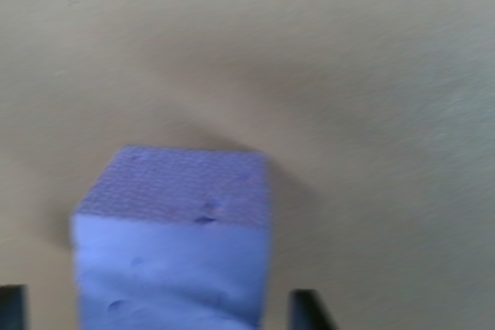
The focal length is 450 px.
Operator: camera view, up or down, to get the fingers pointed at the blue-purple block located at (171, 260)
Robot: up
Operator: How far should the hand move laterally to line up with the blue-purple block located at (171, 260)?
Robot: 0.6 centimetres right
